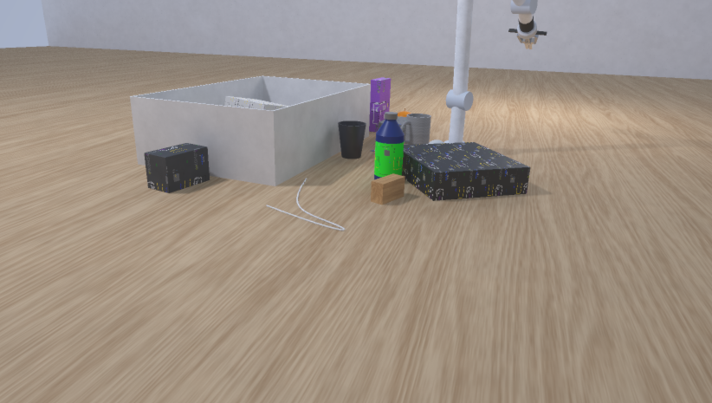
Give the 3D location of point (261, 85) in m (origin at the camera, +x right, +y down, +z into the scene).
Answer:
(-0.327, -0.400, 1.750)

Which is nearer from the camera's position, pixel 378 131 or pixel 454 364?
pixel 454 364

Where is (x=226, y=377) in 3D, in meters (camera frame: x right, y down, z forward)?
(-0.136, 0.185, 0.534)

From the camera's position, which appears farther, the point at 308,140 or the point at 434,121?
the point at 434,121

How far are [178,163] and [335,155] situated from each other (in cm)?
47.0

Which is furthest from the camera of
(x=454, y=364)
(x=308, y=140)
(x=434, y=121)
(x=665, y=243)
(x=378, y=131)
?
(x=434, y=121)

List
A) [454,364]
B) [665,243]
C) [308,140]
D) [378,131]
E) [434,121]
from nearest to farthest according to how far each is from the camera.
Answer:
[454,364]
[665,243]
[378,131]
[308,140]
[434,121]

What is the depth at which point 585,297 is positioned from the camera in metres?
0.714

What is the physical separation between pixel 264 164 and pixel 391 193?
0.297 m

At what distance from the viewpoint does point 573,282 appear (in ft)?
2.484

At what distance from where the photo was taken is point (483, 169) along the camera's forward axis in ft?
3.602

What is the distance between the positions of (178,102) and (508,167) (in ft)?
2.514

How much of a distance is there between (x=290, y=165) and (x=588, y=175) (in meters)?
0.760

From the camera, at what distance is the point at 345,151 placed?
4.562 ft

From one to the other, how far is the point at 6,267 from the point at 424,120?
1078 mm

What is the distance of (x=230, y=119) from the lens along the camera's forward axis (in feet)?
3.739

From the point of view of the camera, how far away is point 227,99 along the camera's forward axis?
4.852 feet

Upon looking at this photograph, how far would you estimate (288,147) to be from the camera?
1177mm

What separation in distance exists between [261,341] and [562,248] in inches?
21.54

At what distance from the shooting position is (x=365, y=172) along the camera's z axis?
1.272 metres

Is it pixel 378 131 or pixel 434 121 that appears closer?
pixel 378 131

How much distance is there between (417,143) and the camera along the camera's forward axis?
150.2cm

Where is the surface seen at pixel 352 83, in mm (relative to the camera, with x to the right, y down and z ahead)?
(-13, -380, 1638)
